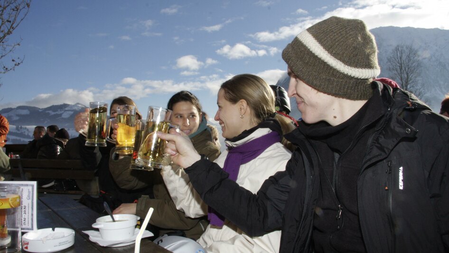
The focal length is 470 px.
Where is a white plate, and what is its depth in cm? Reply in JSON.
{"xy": [115, 243], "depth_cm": 126.2}
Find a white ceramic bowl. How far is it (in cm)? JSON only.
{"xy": [116, 226], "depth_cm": 127.9}
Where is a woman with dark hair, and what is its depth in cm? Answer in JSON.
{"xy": [161, 198], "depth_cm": 206.5}
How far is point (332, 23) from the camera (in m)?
1.261
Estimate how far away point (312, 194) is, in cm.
130.2
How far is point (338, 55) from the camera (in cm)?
122.3
